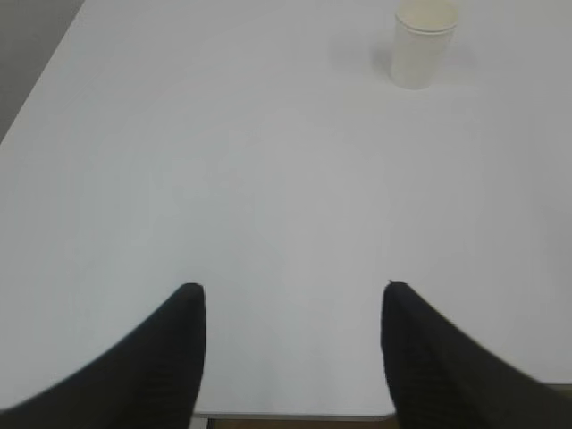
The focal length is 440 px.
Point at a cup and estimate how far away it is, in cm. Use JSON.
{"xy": [425, 22], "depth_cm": 50.0}
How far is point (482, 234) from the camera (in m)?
0.418
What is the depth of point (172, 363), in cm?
9.4
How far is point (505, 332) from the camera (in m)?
0.361
